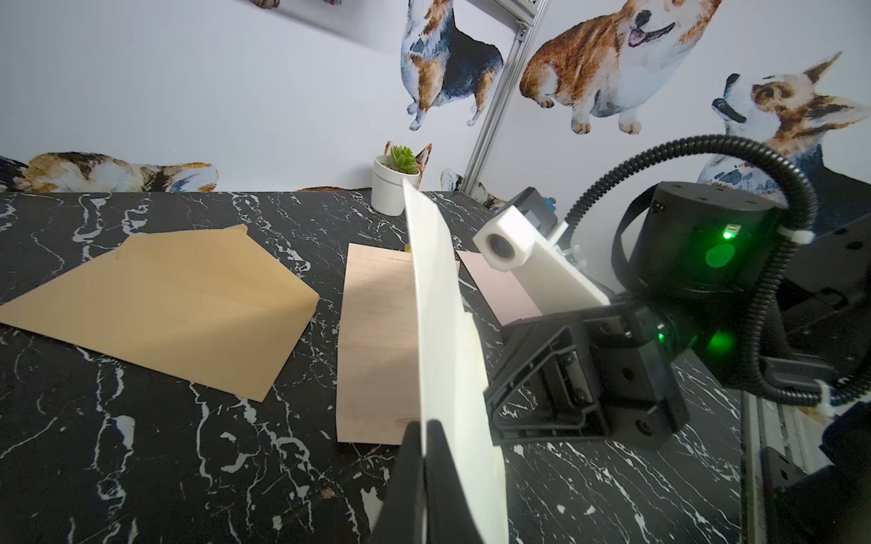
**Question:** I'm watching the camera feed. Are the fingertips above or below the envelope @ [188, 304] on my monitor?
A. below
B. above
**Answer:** A. below

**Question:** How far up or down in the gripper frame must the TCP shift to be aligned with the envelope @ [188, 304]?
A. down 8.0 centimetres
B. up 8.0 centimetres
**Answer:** A. down 8.0 centimetres

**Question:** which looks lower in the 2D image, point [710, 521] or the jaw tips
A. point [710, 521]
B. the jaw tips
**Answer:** A. point [710, 521]

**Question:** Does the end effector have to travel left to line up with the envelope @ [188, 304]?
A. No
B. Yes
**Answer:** B. Yes

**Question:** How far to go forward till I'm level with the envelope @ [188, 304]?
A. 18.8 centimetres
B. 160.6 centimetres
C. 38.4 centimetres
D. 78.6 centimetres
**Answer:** A. 18.8 centimetres

